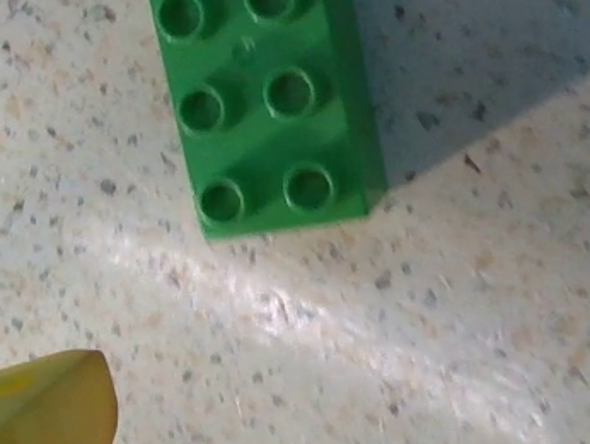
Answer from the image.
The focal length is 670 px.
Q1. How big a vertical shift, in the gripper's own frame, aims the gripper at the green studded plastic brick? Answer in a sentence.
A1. You need 36 millimetres up.

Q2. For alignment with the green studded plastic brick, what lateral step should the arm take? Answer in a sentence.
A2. My estimate is 24 millimetres left.

